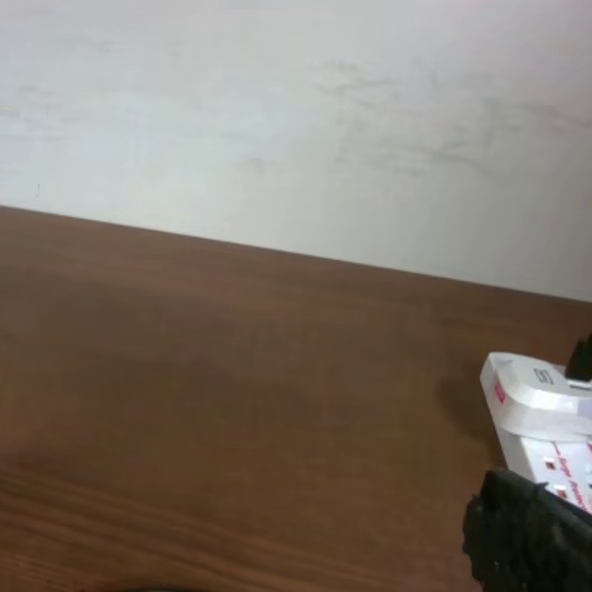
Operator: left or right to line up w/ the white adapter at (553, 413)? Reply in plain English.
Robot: Right!
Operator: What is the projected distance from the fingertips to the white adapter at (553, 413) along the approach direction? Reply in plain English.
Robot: It's 7.7 inches.
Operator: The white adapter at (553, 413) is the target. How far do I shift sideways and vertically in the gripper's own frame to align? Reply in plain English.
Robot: Move the gripper 7.9 inches to the right and 5.2 inches down.
